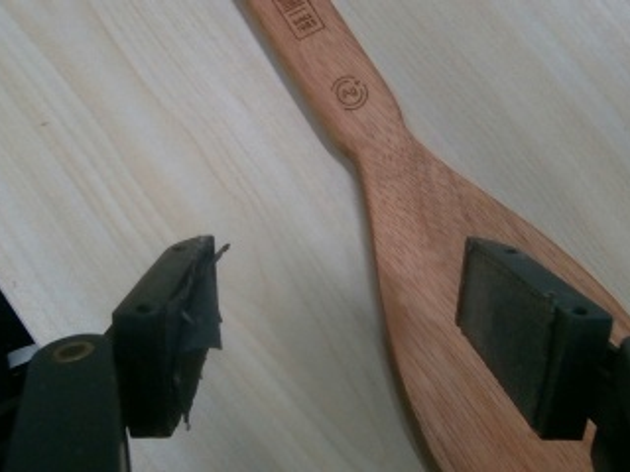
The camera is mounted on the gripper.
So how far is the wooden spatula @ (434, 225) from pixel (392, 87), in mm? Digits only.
51

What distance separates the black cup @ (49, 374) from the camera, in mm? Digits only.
not in frame

